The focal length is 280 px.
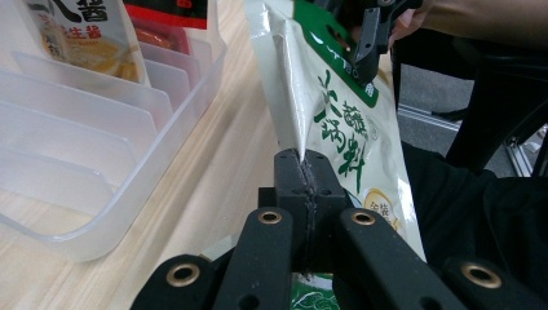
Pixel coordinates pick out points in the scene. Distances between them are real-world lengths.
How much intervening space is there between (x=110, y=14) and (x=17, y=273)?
170 millimetres

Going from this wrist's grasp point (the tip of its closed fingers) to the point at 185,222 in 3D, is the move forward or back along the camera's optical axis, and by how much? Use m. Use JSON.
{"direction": "forward", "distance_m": 0.092}

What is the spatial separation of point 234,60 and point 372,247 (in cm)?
33.1

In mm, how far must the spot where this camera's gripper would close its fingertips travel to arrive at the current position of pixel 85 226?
113

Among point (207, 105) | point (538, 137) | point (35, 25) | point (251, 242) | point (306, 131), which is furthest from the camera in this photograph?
point (538, 137)

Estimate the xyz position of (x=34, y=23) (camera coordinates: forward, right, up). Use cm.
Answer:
(19.6, -16.8, 9.2)

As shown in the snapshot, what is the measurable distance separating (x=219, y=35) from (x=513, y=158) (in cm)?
157.6

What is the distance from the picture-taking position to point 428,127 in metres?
1.366

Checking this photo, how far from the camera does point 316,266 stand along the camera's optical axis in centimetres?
8.3

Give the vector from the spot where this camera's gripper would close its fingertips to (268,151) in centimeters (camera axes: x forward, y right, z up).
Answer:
(14.6, -1.5, 1.1)

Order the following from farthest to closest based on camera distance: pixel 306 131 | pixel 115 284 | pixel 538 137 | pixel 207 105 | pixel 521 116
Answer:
pixel 538 137 > pixel 521 116 > pixel 207 105 > pixel 115 284 > pixel 306 131

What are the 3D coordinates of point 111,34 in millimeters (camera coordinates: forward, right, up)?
(187, -109, 81)

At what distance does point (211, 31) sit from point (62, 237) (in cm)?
20.1

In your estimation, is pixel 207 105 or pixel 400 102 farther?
pixel 400 102

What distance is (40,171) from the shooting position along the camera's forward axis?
0.539ft

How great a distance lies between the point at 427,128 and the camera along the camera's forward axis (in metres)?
1.361

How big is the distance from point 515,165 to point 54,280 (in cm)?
167.5

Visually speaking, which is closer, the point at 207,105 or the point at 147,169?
the point at 147,169

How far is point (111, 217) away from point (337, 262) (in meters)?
0.136

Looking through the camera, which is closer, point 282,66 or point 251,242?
point 251,242

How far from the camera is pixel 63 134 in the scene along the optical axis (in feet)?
0.597

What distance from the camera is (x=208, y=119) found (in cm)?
27.8

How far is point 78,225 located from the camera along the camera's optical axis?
192 mm

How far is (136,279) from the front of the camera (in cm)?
17.6

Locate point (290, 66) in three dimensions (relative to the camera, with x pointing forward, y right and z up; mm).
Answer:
(109, 6, 34)

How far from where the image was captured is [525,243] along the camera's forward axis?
273 millimetres

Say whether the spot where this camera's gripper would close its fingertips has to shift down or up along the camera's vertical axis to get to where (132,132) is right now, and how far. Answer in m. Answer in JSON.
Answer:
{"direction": "up", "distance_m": 0.024}
